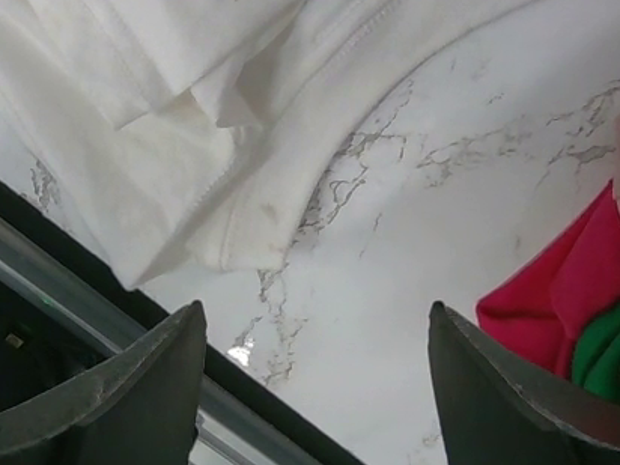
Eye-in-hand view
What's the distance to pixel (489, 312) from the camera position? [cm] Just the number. 21.9
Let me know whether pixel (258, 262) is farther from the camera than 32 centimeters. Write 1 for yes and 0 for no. 0
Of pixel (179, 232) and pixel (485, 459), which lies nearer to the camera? pixel (485, 459)
